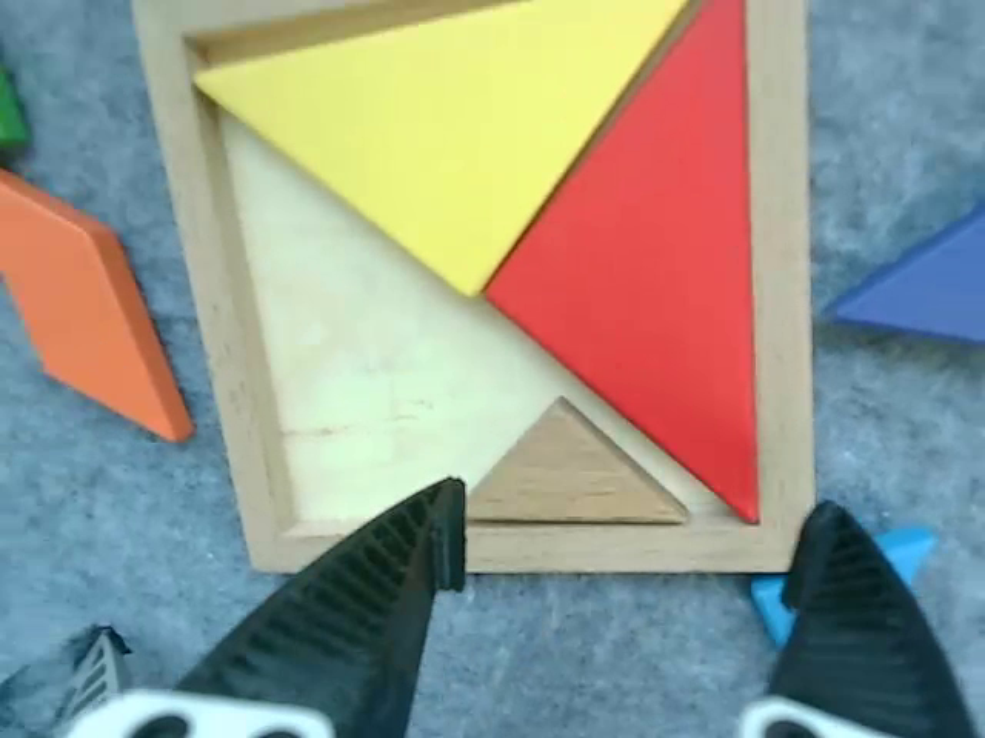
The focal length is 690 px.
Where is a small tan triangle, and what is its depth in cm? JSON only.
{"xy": [573, 469], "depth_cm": 13.6}
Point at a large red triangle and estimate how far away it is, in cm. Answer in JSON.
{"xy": [662, 262], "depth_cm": 12.3}
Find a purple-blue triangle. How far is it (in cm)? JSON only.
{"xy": [924, 283], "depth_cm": 11.6}
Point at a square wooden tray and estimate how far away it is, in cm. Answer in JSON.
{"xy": [225, 315], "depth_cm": 14.5}
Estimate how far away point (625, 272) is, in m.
0.125
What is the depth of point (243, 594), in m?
0.170
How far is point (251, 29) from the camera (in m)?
0.130
